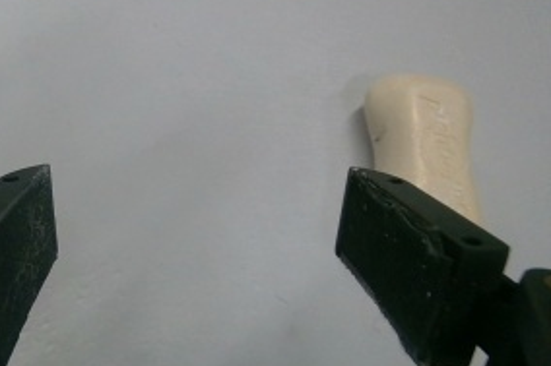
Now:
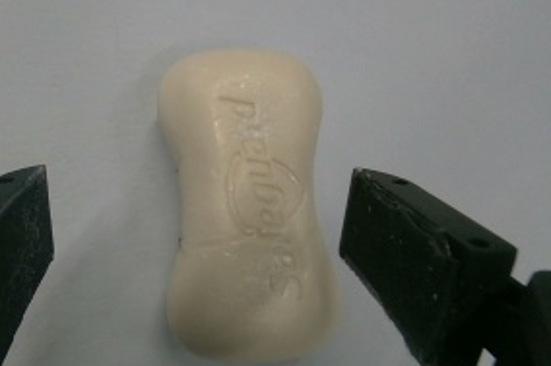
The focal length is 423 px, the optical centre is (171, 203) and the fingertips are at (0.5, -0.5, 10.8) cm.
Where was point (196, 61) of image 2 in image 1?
[399, 75]
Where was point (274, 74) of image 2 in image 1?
[450, 89]
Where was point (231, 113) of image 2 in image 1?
[425, 105]
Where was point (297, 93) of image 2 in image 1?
[464, 102]
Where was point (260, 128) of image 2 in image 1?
[443, 117]
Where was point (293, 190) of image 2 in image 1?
[461, 155]
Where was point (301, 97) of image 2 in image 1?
[466, 105]
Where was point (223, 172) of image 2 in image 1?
[419, 137]
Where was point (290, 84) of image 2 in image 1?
[460, 96]
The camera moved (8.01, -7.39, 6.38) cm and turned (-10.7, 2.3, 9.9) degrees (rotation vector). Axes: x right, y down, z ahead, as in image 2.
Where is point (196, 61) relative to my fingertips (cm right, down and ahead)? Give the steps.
In image 1: (399, 75)
Lens distortion: small
Corrected for the turn = (399, 75) rotated by (10.7, -2.3, -9.9) degrees = (362, -53)
Disparity in x = 362 - 196 = 166 px
Pixels from centre = 362 - 171 = 191 px
Depth = (focal length * move right - pixels from centre * move ahead) / disparity = (423 * 8.01 - 191 * 6.38) / 166 = (3388.23 - 1218.58) / 166 = 2169.65 / 166 = 13.1 cm
Right of the camera = (x - centre x) * depth / focal length = (196 - 171) * 13.1 / 423 = 0.8 cm
Down from the camera = (y - centre y) * depth / focal length = (61 - 203) * 13.1 / 423 = -4.4 cm
Offset = (right, down, depth) - fingertips = (0.8, -4.4, 13.1) - (0.5, -0.5, 10.8) = (0.3, -3.9, 2.3) cm
If I closed now, would that point be between the fingertips? no
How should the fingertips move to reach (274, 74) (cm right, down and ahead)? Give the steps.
In image 1: (450, 89)
Lens distortion: small
Corrected for the turn = (450, 89) rotated by (10.7, -2.3, -9.9) degrees = (416, -46)
Disparity in x = 416 - 274 = 142 px
Pixels from centre = 416 - 171 = 245 px
Depth = (focal length * move right - pixels from centre * move ahead) / disparity = (423 * 8.01 - 245 * 6.38) / 142 = (3388.23 - 1563.1) / 142 = 1825.13 / 142 = 12.9 cm
Right of the camera = (x - centre x) * depth / focal length = (274 - 171) * 12.9 / 423 = 3.1 cm
Down from the camera = (y - centre y) * depth / focal length = (74 - 203) * 12.9 / 423 = -3.9 cm
Offset = (right, down, depth) - fingertips = (3.1, -3.9, 12.9) - (0.5, -0.5, 10.8) = (2.6, -3.4, 2.1) cm
If I closed now, would that point be between the fingertips? no
